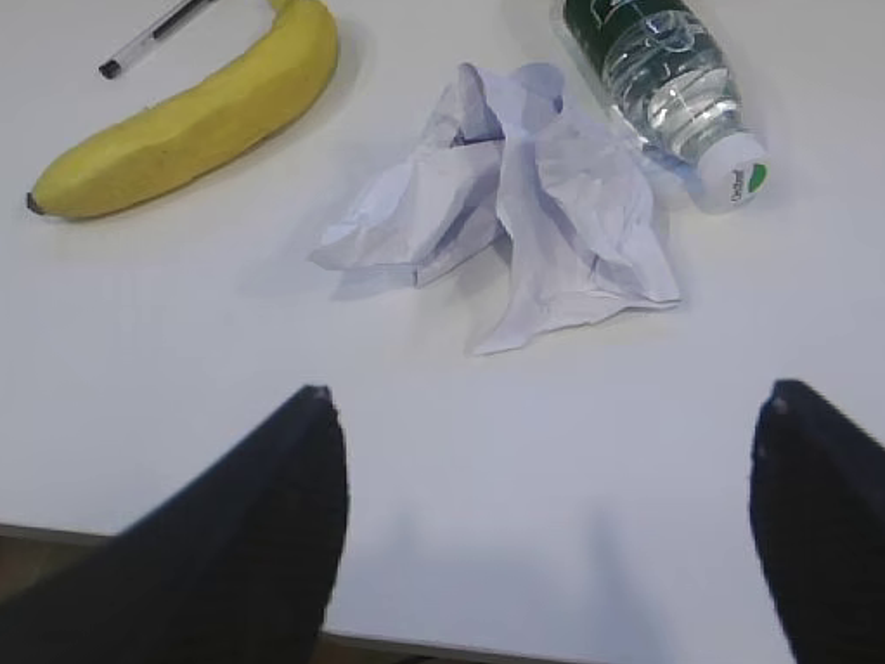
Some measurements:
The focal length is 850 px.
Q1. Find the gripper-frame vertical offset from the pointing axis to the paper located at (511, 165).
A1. Move the gripper 2.0in down.

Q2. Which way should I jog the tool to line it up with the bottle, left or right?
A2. I'm going with right.

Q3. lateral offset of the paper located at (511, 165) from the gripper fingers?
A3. It comes to 0.4in to the left.

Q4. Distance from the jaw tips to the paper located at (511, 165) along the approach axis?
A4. Estimated 9.4in.

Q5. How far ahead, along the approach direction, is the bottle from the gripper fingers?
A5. Roughly 12.2in.

